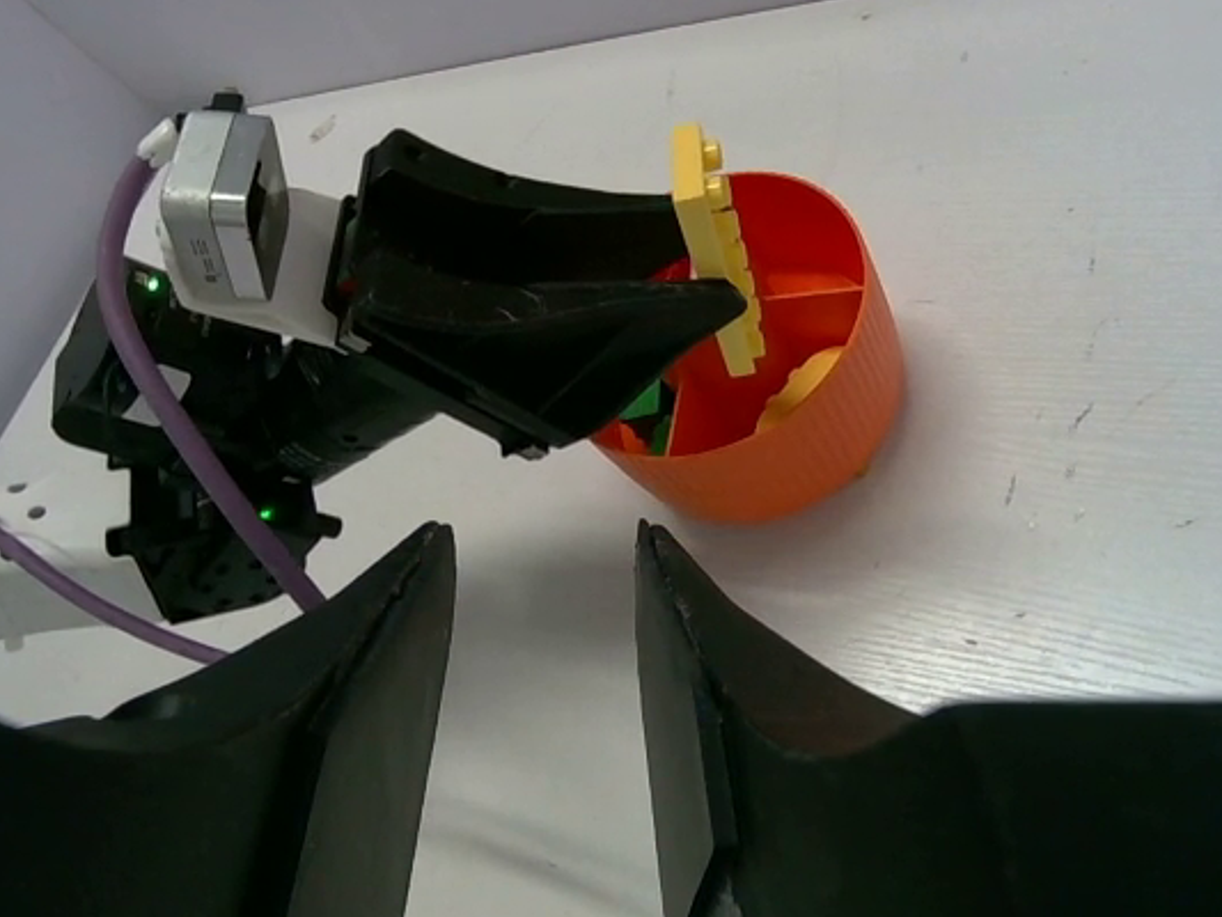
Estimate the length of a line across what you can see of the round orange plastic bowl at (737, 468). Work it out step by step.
Real span ≈ 14.5 cm
Edges: (699, 516), (852, 218)
Span in the image = √((852 - 699)² + (516 - 218)²) = 335 px
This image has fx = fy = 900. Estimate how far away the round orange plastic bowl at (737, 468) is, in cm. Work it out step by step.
Distance = focal length × real span / span in the image = 900 × 14.5 / 335 = 39.0 cm
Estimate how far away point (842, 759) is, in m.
0.044
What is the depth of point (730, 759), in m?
0.060
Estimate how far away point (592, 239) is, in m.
0.317
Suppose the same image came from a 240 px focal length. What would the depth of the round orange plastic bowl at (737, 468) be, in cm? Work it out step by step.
Distance = focal length × real span / span in the image = 240 × 14.5 / 335 = 10.4 cm
